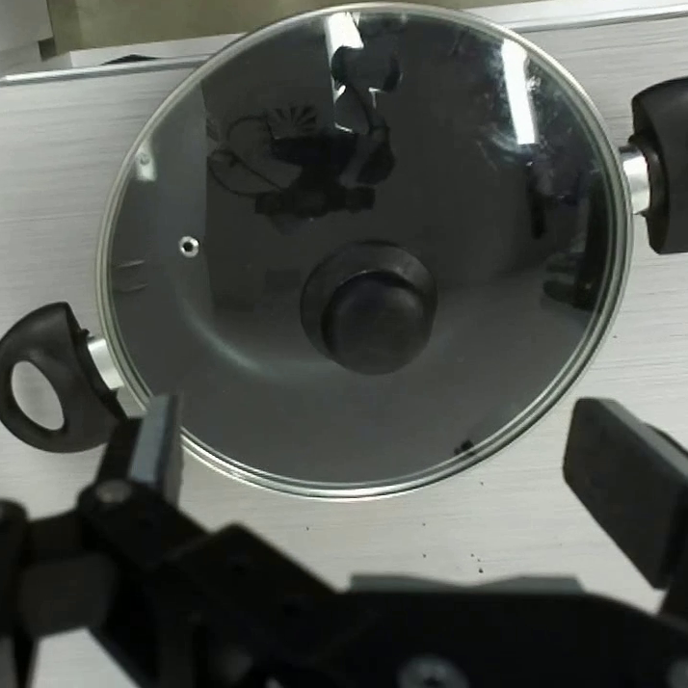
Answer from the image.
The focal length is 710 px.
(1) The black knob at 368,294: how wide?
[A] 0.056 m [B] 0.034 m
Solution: A
